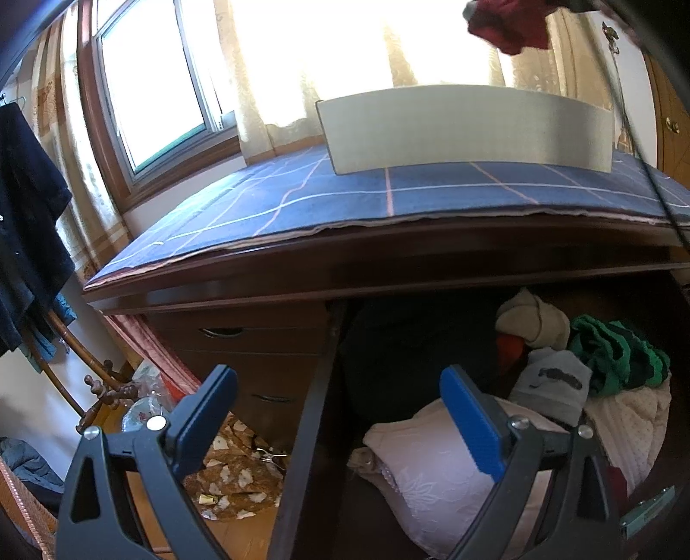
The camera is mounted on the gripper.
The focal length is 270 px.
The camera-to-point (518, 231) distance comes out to 12.1 cm.
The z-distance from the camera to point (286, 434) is 52.6 cm.
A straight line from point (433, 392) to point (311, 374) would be 19.4 cm long.
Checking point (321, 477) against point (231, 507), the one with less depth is point (321, 477).
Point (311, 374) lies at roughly 32.0 cm from the camera.
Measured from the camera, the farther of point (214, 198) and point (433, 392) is point (214, 198).
